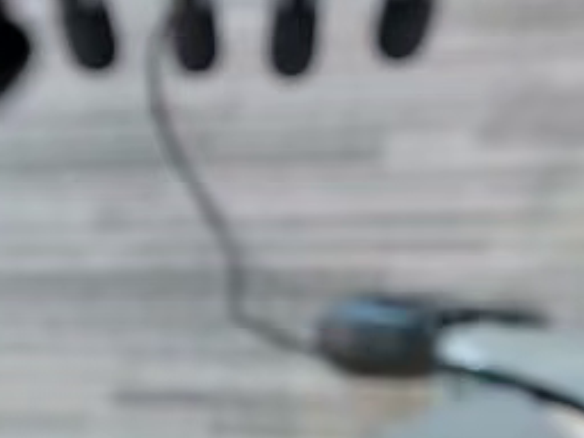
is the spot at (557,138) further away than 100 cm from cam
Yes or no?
no
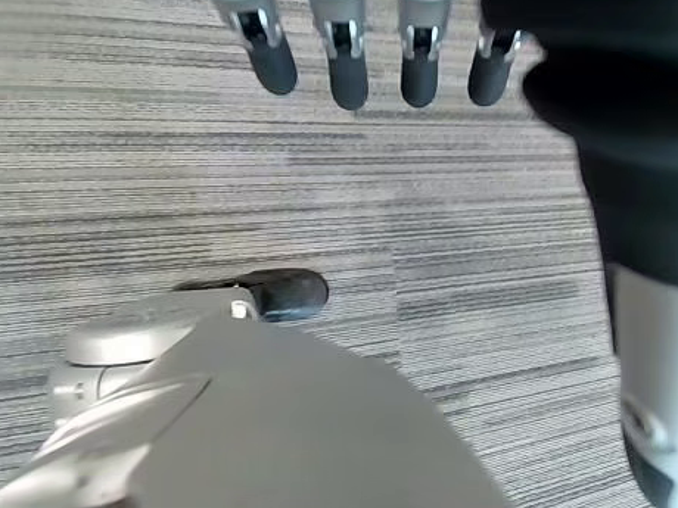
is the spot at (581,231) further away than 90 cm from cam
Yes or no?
no
